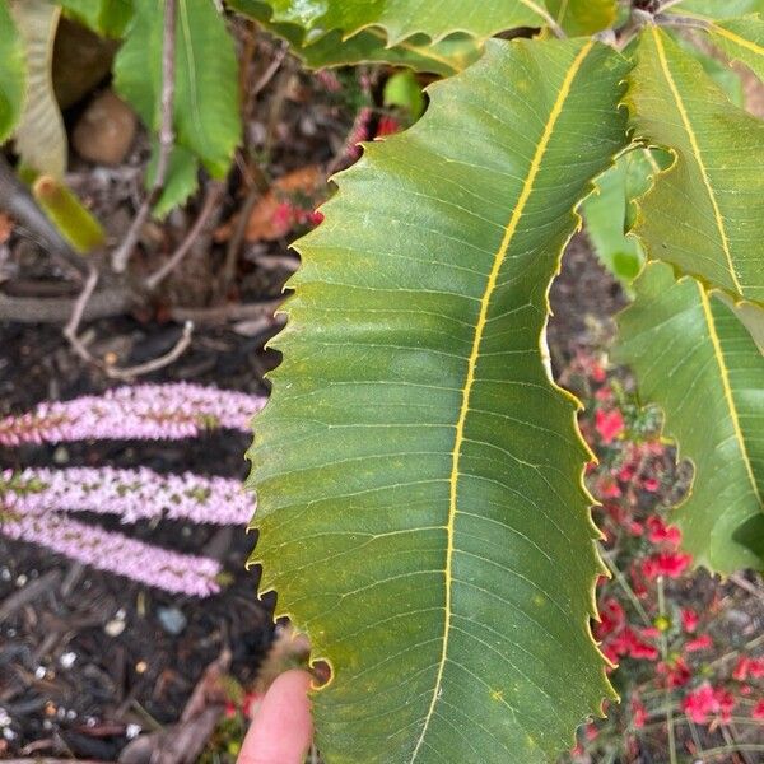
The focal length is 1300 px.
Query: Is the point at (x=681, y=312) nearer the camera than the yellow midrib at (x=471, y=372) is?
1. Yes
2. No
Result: 2. No
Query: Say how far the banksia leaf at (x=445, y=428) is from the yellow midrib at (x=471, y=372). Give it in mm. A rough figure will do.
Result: 16 mm
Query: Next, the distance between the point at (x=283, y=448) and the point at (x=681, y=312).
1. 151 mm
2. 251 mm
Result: 1. 151 mm
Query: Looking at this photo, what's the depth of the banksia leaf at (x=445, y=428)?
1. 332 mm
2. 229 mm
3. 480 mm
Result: 1. 332 mm
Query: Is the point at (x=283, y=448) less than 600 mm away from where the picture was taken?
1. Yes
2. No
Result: 1. Yes
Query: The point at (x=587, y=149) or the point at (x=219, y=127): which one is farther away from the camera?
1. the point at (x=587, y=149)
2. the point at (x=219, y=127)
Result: 2. the point at (x=219, y=127)
